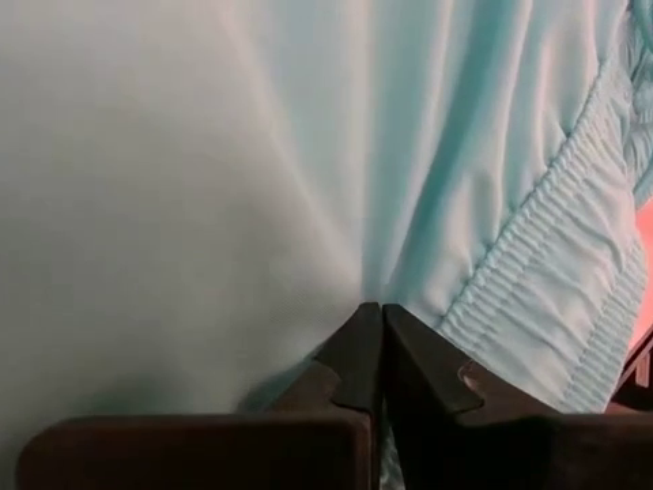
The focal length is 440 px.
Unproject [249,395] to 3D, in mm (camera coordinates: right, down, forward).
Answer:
(-18, 36, 105)

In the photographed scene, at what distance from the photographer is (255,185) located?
0.104 m

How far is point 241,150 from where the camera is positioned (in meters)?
0.101

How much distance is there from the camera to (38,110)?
0.263 feet

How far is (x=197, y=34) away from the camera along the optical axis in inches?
3.70

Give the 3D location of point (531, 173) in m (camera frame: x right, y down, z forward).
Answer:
(0.076, -0.027, 0.161)

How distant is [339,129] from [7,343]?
88mm

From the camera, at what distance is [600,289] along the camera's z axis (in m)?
0.178

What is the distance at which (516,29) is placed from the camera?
14.6 cm

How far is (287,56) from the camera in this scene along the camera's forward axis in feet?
0.357

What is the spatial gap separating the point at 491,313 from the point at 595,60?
0.118 meters

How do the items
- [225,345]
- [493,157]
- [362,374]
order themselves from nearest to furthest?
1. [362,374]
2. [225,345]
3. [493,157]

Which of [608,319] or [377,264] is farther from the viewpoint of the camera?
[608,319]

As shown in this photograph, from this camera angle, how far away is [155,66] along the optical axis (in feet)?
0.296

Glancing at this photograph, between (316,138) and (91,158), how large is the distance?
5.3 centimetres

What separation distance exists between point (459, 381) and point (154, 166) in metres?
0.071

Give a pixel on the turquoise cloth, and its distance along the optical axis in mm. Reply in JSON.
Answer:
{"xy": [362, 272], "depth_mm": 126}

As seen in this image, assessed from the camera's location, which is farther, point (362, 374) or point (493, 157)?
point (493, 157)
